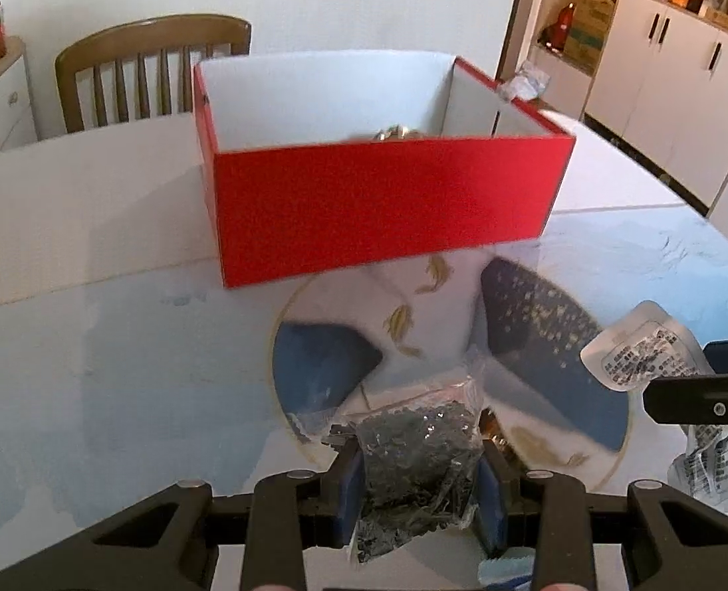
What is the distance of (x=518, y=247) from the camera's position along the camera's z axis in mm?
426

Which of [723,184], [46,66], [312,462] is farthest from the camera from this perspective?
[723,184]

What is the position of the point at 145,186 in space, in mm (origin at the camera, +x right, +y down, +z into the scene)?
(-216, -110, 451)

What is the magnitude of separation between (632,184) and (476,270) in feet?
1.096

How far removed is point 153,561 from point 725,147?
240.9cm

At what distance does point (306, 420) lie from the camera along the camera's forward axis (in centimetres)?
27.9

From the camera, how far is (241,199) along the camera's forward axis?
0.304 metres

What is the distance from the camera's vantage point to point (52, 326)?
0.311 metres

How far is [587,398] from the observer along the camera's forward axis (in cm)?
30.5

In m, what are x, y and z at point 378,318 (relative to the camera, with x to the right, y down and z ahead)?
(0.010, 0.016, 0.344)

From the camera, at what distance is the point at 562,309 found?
1.214 feet

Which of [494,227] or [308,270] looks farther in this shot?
[494,227]

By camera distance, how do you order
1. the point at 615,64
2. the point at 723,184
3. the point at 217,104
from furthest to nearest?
the point at 615,64 → the point at 723,184 → the point at 217,104

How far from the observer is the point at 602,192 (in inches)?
20.99

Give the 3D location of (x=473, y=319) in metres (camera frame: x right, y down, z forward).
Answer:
(0.079, 0.017, 0.352)

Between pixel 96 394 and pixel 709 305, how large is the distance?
0.518 metres

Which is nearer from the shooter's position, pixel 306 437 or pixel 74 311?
pixel 306 437

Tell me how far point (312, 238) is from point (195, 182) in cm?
18.5

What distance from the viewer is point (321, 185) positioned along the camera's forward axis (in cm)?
31.8

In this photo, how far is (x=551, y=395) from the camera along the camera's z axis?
1.001ft

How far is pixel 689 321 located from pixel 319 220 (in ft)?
1.088

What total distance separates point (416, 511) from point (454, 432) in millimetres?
26

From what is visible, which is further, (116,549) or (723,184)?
(723,184)
